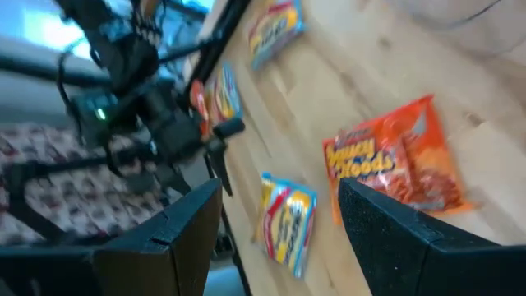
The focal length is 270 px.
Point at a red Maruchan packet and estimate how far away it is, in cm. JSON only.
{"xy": [389, 153], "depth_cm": 29.5}
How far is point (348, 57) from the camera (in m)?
0.396
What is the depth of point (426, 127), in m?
0.274
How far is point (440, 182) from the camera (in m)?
0.262
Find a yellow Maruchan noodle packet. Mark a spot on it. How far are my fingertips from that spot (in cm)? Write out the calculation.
Where the fingertips would meet: at (287, 193), depth ≈ 10.9 cm
Yellow Maruchan noodle packet: at (282, 235), depth ≈ 41.0 cm
Ahead = object depth - fingertip depth = 41.0 - 10.9 = 30.1 cm
Right of the fingertips ≈ 2.2 cm
Down from the fingertips ≈ 11.7 cm
Distance = √(ahead² + right² + down²) = √(30.1² + 2.2² + 11.7²) = 32.4 cm
